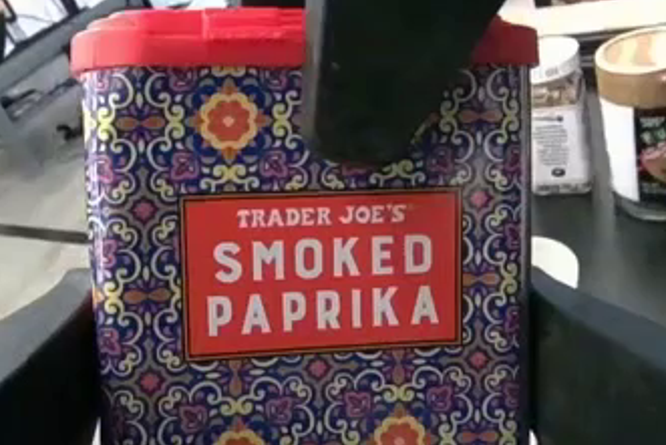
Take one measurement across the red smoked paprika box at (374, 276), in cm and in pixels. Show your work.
Actual span ≈ 5.7 cm
Endpoints: (94, 275), (526, 277)
Apparent span = √((526 − 94)² + (277 − 275)²) = 432 px
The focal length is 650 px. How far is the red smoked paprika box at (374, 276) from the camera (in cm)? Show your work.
Distance from the camera = focal length × actual span ÷ apparent span = 650 × 5.7 ÷ 432 = 8.6 cm
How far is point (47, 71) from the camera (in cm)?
437.1
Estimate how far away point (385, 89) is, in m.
0.075
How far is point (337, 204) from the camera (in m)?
0.082
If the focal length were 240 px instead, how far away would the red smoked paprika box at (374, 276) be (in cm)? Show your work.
Distance from the camera = focal length × actual span ÷ apparent span = 240 × 5.7 ÷ 432 = 3.2 cm
